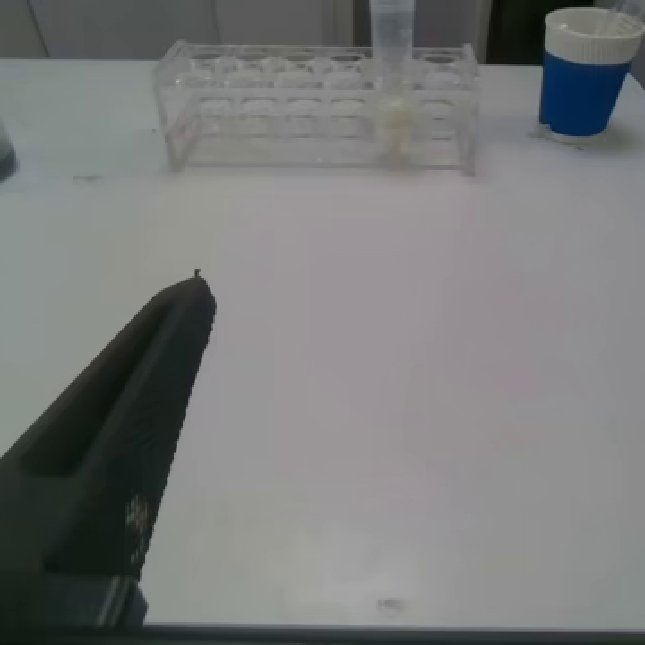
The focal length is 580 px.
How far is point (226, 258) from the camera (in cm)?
37.1
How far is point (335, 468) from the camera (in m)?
0.258
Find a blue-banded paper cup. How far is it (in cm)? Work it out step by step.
Position in the image: (586, 56)
Edges: (543, 58), (619, 89)
Span in the image = √((619 − 543)² + (89 − 58)²) = 82 px
Real span ≈ 6.6 cm
Depth = focal length × real span / span in the image = 580 × 6.6 / 82 = 46.7 cm
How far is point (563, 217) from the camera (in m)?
0.411
